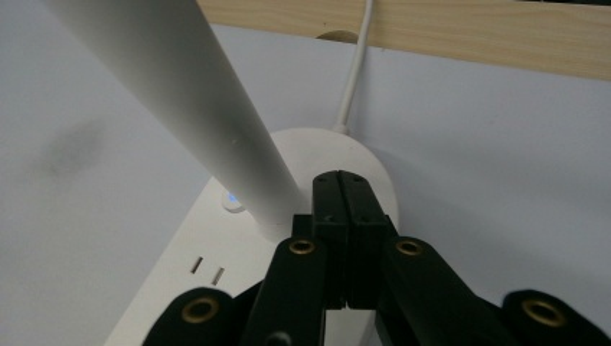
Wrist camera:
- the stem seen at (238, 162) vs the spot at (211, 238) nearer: stem seen at (238, 162)
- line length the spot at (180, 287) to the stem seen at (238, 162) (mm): 81
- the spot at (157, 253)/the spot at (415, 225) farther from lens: spot at (157, 253)
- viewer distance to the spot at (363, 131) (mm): 192
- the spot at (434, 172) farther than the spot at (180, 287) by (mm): 29
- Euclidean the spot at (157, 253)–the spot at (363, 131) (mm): 143
